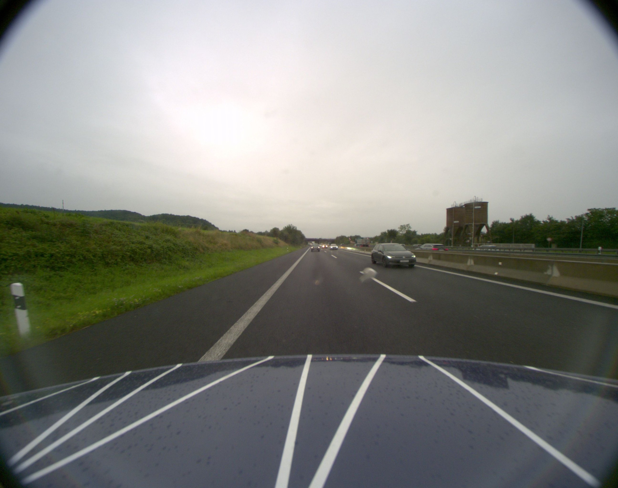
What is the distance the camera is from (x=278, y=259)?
942 inches

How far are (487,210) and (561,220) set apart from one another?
1639 centimetres

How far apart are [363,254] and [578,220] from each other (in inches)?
2491

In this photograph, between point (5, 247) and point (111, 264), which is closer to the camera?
point (5, 247)

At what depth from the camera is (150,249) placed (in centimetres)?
1230

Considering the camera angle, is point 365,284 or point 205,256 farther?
point 205,256

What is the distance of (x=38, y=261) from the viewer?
751 centimetres

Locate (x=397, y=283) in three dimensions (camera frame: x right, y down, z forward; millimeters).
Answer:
(3452, 1472, 8619)

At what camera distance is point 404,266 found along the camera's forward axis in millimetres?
14179

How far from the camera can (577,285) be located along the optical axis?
613 cm

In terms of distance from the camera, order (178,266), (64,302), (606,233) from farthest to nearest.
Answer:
(606,233), (178,266), (64,302)

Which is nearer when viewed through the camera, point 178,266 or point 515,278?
point 515,278

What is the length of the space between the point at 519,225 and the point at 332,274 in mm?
93768

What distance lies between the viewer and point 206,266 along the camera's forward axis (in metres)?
15.2

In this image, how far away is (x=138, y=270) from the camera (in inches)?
422

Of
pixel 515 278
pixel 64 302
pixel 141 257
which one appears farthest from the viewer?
pixel 141 257

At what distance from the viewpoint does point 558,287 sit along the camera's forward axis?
21.3ft

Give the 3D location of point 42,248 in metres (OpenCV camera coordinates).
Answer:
(-9.62, 0.09, 7.80)

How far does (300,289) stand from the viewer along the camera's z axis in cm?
803

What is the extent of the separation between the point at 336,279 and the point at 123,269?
9890mm

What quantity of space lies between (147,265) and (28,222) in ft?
14.3

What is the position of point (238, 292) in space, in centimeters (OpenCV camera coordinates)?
(-256, 165, 776)

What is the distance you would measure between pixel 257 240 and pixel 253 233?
3.16 m
